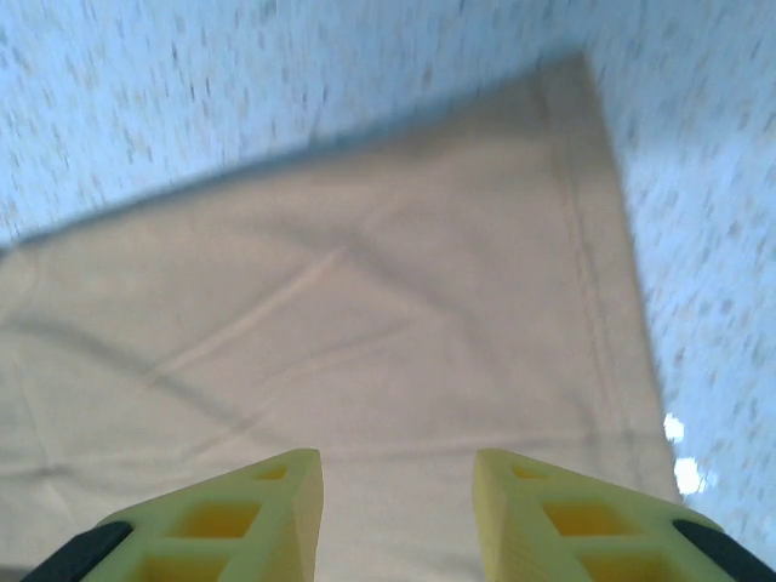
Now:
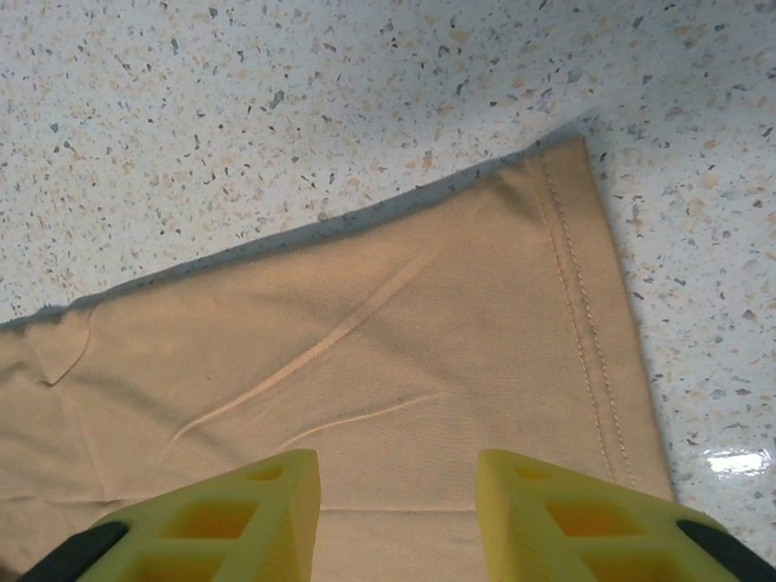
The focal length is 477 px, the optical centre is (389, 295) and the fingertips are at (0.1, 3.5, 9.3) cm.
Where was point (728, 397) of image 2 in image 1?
[713, 313]
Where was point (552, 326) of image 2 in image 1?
[549, 249]
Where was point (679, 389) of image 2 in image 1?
[669, 307]
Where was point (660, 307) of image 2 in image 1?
[652, 224]
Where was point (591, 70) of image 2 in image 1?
out of view
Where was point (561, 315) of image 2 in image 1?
[559, 238]
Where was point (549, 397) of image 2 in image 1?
[545, 323]
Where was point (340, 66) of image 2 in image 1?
out of view
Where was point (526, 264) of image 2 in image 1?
[525, 185]
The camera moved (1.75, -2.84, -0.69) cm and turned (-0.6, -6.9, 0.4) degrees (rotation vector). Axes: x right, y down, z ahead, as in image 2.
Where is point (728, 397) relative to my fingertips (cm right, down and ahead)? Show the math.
Match in image 1: (713, 313)
Lens distortion: small
Without the rotation = (713, 313) rotated by (0.6, 6.9, -0.4) degrees = (805, 307)
Disparity in y = 307 − 397 = -90 px
Pixels from centre = 307 − 295 = 12 px
Depth = (focal length × move down − pixels from centre × move ahead) ÷ disparity = (477 × (-2.84) − 12 × (-0.69)) ÷ (-90) = (-1354.68 − (-8.28)) ÷ (-90) = -1346.4 ÷ (-90) = 15.0 cm
Right of the camera = (x − centre x) × depth ÷ focal length = (728 − 389) × 15.0 ÷ 477 = 10.7 cm
Down from the camera = (y − centre y) × depth ÷ focal length = (397 − 295) × 15.0 ÷ 477 = 3.2 cm
From the fingertips = (right, down, depth) − fingertips = (10.7, 3.2, 15.0) − (0.1, 3.5, 9.3) = (10.6, -0.3, 5.7) cm
Between the fingers? no
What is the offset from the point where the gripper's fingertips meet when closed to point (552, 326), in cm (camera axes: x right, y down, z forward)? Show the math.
Match in image 1: (549, 249)
Lens distortion: small
Without the rotation = (549, 249) rotated by (0.6, 6.9, -0.4) degrees = (616, 240)
Disparity in y = 240 − 326 = -86 px
Pixels from centre = 240 − 295 = -55 px
Depth = (focal length × move down − pixels from centre × move ahead) ÷ disparity = (477 × (-2.84) − (-55) × (-0.69)) ÷ (-86) = (-1354.68 − 37.95) ÷ (-86) = -1392.63 ÷ (-86) = 16.2 cm
Right of the camera = (x − centre x) × depth ÷ focal length = (552 − 389) × 16.2 ÷ 477 = 5.5 cm
Down from the camera = (y − centre y) × depth ÷ focal length = (326 − 295) × 16.2 ÷ 477 = 1.1 cm
From the fingertips = (right, down, depth) − fingertips = (5.5, 1.1, 16.2) − (0.1, 3.5, 9.3) = (5.4, -2.4, 6.9) cm
Between the fingers? no
